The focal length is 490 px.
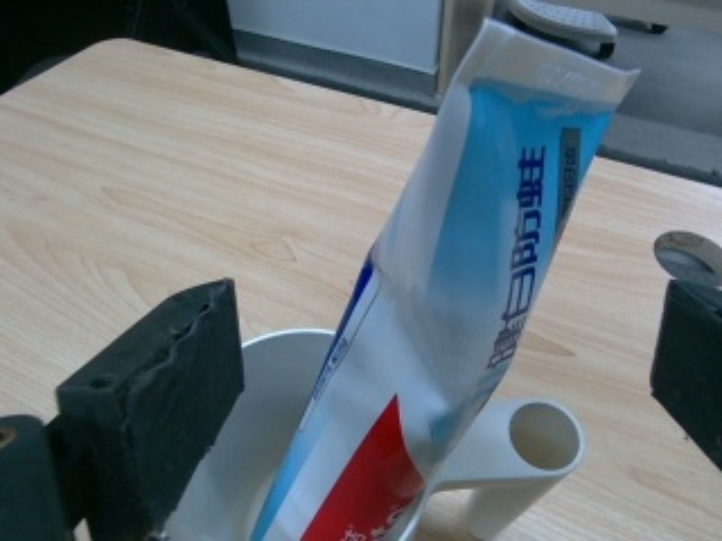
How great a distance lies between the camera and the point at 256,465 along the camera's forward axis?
0.594 ft

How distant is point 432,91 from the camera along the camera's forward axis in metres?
1.52

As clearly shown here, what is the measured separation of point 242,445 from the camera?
17.3 cm

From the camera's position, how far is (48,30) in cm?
132.3

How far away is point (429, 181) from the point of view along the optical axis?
8.1 cm

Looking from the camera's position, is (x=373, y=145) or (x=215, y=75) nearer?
(x=373, y=145)

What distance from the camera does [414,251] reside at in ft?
0.29

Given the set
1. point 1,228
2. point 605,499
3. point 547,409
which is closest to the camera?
point 547,409

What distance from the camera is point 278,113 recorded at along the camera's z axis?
1.352ft

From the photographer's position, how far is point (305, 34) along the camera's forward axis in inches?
64.94

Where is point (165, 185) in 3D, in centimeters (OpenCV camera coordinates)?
(-13.5, -5.9, 35.6)

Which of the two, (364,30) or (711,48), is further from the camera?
(711,48)

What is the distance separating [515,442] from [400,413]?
2.19 inches

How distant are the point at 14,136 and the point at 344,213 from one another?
0.877ft

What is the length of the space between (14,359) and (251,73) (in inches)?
11.95

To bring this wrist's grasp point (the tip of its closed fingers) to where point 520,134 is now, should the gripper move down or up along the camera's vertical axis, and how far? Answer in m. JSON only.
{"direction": "up", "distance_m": 0.028}

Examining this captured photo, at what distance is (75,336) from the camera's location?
0.907 feet

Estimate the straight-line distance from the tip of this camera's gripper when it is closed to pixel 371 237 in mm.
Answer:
208

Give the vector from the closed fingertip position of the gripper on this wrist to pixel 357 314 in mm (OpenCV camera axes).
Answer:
(-20, 4, 3)

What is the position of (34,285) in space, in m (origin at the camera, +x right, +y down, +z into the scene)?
(-0.188, 0.008, 0.301)

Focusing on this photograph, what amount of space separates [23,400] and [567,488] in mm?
262

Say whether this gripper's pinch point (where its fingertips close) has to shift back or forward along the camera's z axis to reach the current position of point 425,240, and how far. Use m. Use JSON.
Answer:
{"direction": "back", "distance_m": 0.026}

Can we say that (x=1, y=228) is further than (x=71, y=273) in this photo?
Yes

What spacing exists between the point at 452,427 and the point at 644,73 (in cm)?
194.8

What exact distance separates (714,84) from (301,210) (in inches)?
73.59

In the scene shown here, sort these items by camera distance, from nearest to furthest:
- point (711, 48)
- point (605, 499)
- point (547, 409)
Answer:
point (547, 409), point (605, 499), point (711, 48)

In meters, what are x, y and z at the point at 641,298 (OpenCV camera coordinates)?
(0.168, 0.017, 0.278)
